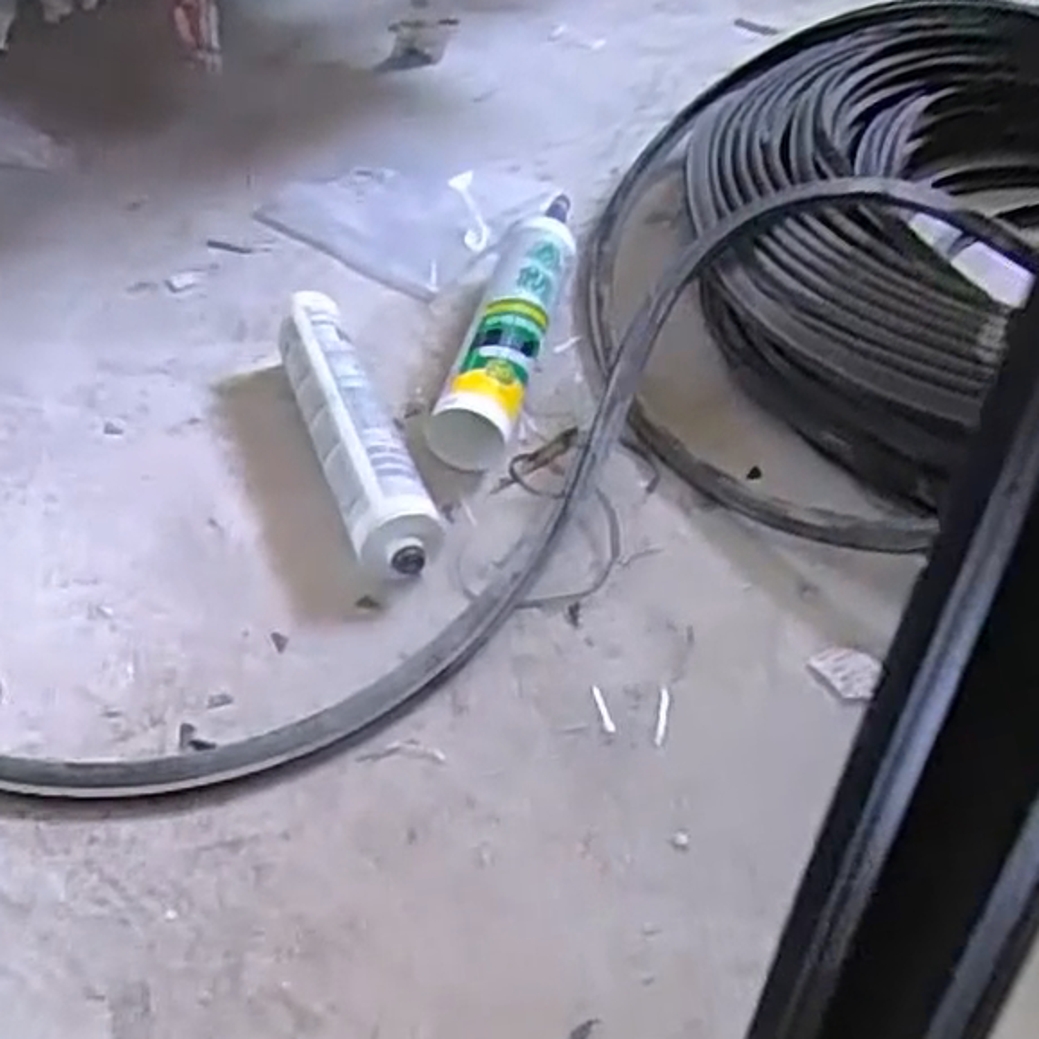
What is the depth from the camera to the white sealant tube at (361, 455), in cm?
72.3
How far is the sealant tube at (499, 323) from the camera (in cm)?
81.2
